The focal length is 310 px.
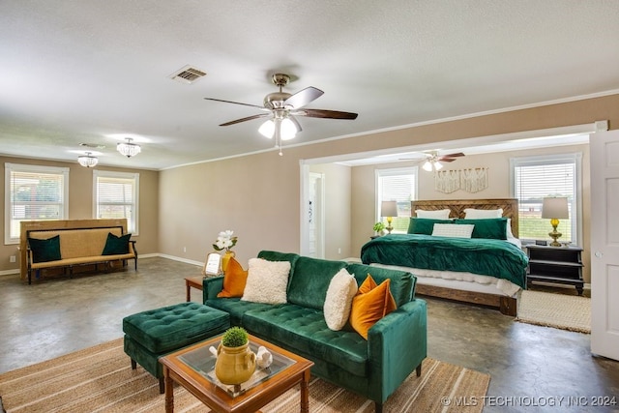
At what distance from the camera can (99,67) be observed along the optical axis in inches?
97.9

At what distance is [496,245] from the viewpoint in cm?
419

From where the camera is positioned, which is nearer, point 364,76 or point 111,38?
point 111,38

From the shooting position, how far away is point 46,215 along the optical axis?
279 inches

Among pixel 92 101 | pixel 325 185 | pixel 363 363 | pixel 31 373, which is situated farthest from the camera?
pixel 325 185

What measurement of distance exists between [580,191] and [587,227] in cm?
61

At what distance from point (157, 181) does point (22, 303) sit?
4.93 m

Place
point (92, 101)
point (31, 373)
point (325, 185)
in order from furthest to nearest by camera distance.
point (325, 185), point (92, 101), point (31, 373)

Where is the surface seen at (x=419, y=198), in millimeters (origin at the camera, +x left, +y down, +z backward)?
(-2400, -169, -6797)

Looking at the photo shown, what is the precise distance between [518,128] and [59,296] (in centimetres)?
677

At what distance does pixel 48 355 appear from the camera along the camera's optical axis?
9.48 ft

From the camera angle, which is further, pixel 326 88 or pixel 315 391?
pixel 326 88

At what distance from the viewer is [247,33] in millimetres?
2020

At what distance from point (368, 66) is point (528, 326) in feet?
11.2

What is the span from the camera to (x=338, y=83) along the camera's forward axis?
2854 mm

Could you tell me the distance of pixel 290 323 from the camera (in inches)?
99.0

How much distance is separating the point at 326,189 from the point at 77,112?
467 cm

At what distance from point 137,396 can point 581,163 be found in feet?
22.2

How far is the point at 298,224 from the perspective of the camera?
5383 mm

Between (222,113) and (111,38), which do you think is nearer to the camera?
(111,38)

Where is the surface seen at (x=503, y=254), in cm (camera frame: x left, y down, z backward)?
(-246, 61, -394)

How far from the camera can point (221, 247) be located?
3.61m

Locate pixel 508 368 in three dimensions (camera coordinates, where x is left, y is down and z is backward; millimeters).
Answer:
(-1685, 1377, -2635)
